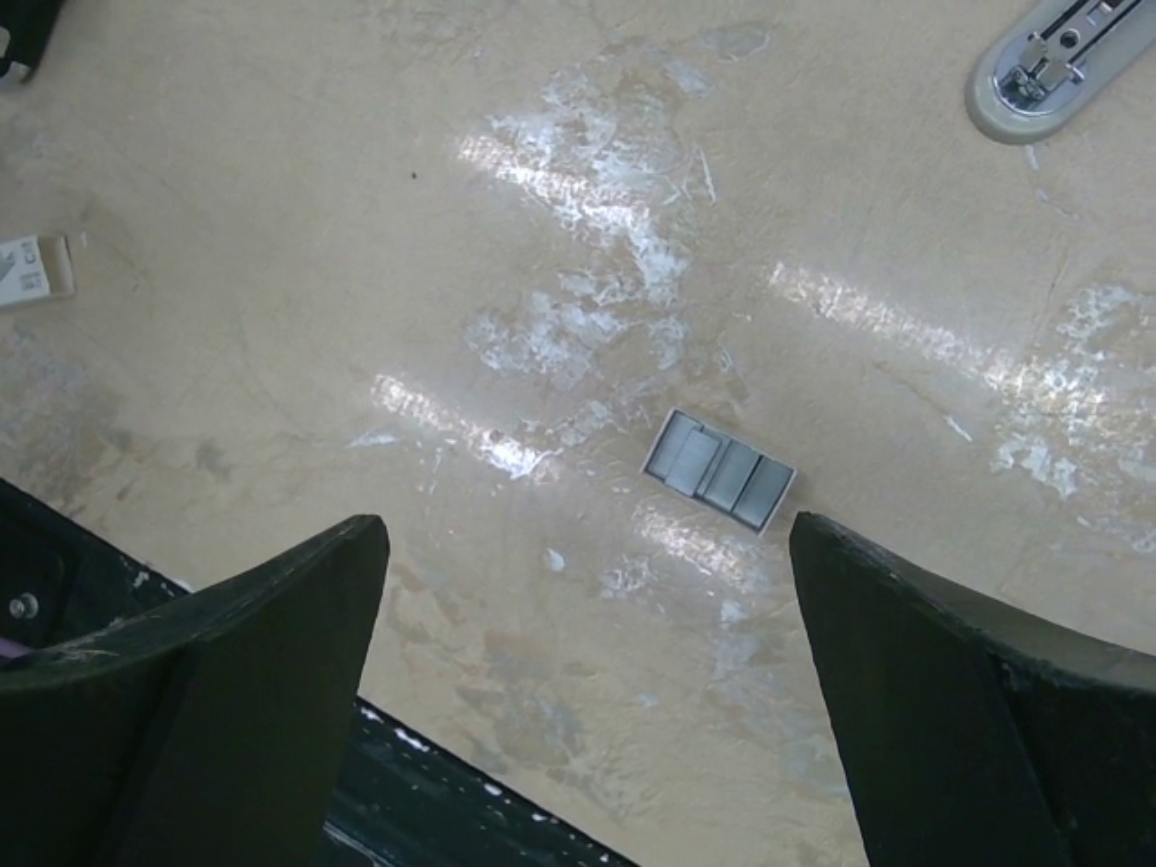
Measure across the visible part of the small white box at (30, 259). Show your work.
True size ≈ 3.2 cm
Edges: (25, 237), (39, 300)
Apparent size = √((39 − 25)² + (300 − 237)²) = 65 px
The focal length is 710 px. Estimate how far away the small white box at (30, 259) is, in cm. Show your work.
Depth = focal length × true size / apparent size = 710 × 3.2 / 65 = 35.0 cm
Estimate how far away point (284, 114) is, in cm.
32.6
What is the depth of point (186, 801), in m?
0.078
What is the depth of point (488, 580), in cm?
31.7
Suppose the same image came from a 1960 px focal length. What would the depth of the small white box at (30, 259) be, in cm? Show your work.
Depth = focal length × true size / apparent size = 1960 × 3.2 / 65 = 96.5 cm
